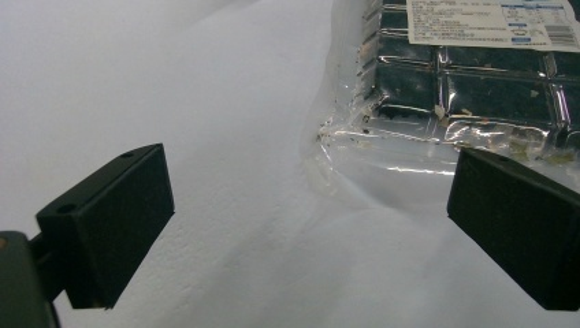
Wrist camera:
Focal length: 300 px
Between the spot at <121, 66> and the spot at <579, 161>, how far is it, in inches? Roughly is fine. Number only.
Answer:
11
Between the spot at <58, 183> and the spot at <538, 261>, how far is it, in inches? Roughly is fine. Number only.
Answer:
8
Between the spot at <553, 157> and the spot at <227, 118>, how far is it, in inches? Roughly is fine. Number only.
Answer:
7
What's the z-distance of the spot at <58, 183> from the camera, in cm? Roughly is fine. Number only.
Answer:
16
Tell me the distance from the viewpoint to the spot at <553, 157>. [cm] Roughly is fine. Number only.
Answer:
15
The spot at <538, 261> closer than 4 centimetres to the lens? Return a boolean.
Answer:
false
